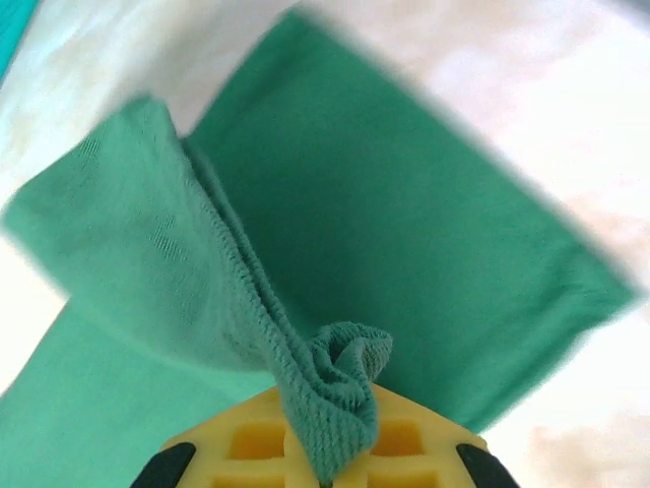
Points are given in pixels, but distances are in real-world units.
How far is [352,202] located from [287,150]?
4.6 cm

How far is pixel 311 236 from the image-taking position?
21.5 cm

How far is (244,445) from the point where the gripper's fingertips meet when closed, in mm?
27

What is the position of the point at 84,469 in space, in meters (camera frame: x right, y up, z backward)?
(-0.169, -0.155, -0.278)

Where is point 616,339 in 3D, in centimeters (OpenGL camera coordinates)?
(13.2, -4.1, -17.9)

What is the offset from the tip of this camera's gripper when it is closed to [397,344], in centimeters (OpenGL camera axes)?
(3.6, -1.3, -11.0)

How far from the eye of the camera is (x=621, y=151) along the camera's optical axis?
0.173 m

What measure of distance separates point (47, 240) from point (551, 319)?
0.226 m

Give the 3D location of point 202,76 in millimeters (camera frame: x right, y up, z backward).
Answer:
(-71, 99, -229)

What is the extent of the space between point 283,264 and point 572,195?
145 mm

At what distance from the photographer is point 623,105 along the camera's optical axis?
6.76 inches

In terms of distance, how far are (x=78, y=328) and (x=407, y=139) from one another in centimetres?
24.7

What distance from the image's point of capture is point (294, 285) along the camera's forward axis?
0.219 m

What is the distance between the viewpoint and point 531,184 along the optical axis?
18.4 centimetres

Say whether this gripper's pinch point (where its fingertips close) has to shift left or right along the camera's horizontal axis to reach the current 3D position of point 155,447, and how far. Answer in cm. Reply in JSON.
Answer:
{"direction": "left", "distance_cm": 11.0}

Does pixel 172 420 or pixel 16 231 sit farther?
pixel 172 420

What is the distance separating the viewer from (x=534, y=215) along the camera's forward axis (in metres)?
0.184

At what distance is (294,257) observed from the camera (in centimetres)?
21.9

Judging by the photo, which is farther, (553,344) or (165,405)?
(165,405)

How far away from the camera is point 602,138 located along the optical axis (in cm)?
17.5

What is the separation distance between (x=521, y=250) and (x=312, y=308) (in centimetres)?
10.8

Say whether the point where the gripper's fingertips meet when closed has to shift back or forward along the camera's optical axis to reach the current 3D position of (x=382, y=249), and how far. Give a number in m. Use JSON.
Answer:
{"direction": "forward", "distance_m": 0.111}

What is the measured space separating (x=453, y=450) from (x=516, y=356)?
0.148 m

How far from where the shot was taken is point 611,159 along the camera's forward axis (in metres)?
0.174
